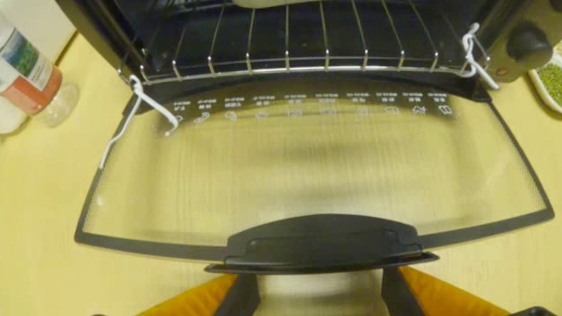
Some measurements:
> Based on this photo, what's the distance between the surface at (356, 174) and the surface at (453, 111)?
My estimate is 4.1 inches.
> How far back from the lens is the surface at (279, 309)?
Roughly 6.3 inches.
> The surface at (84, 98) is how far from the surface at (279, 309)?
Estimated: 11.4 inches.
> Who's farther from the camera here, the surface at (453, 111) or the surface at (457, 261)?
The surface at (453, 111) is further away.
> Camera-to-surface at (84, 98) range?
The camera is 9.6 inches from the surface at (84, 98).
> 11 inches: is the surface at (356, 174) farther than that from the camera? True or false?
False
